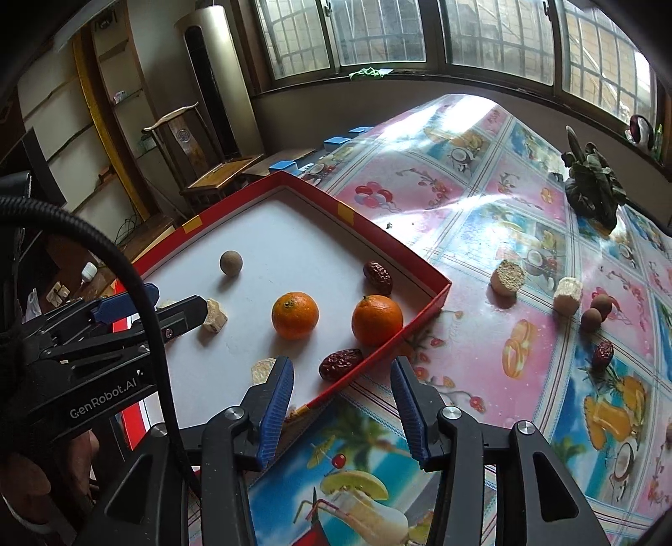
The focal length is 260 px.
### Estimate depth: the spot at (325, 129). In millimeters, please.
1388 millimeters

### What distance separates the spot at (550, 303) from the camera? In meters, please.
0.173 meters

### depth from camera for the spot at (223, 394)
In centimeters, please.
16.8 centimeters

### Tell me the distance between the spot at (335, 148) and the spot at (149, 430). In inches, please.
17.2 inches

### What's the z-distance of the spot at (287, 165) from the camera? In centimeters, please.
36.1 centimeters

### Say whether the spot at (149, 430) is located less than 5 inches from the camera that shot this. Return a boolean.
true

